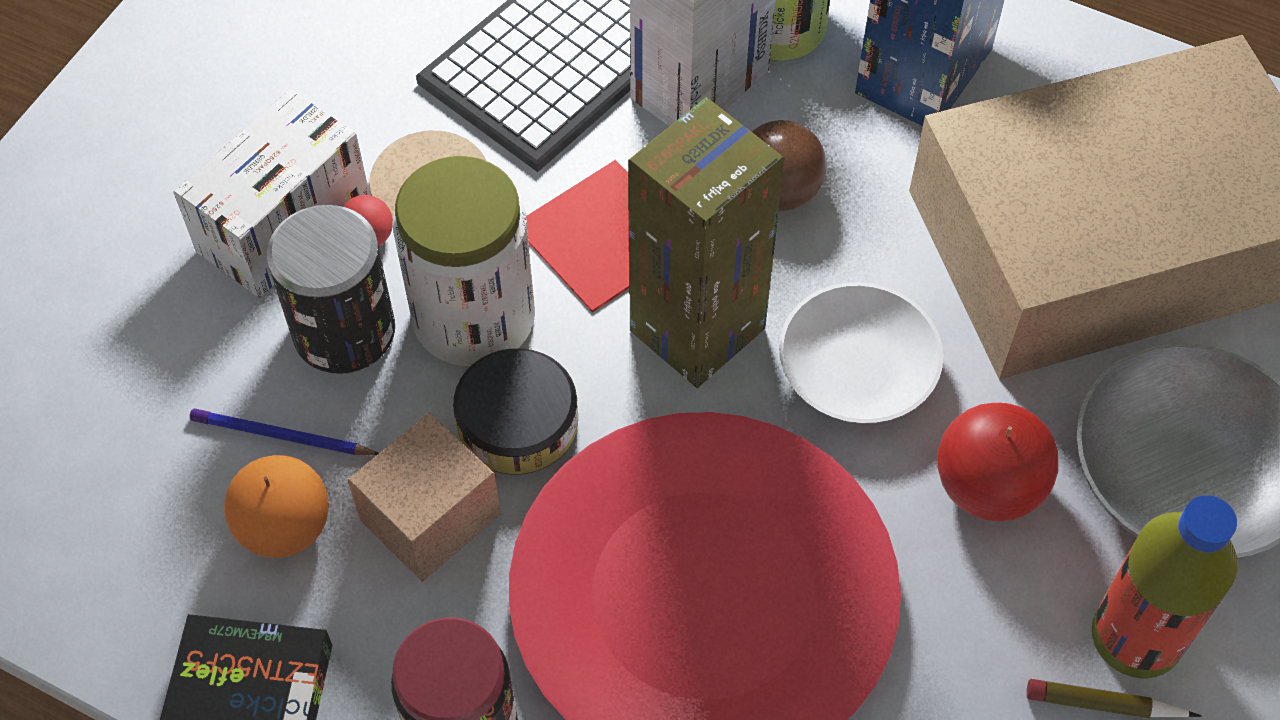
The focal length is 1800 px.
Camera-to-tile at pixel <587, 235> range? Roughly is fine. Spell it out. one hundred thirty-four centimetres
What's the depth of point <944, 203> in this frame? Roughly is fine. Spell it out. one hundred twenty-nine centimetres
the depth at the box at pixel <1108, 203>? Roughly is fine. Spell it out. one hundred twenty-four centimetres
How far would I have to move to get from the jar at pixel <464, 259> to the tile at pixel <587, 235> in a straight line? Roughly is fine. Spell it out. nineteen centimetres
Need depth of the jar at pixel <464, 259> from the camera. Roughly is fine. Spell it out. one hundred seventeen centimetres
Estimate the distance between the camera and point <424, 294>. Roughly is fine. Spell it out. one hundred twenty-one centimetres
